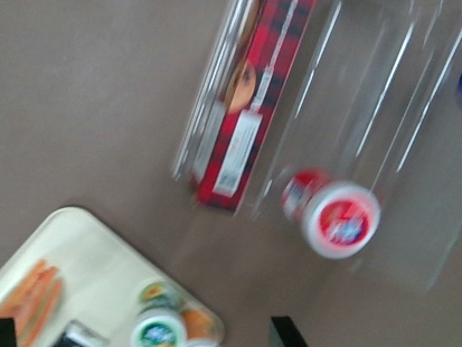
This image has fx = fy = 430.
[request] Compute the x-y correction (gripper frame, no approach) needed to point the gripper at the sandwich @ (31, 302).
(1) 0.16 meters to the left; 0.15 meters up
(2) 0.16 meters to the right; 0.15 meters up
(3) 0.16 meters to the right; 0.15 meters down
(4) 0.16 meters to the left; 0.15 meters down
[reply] 4
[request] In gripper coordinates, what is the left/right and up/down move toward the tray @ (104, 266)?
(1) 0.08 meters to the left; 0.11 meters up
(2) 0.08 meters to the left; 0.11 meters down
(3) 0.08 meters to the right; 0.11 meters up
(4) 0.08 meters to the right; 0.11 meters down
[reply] 2
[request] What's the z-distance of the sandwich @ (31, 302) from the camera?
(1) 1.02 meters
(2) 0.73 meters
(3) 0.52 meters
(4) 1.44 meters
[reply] 3
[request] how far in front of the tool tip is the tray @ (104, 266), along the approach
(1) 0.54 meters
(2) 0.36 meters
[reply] 2
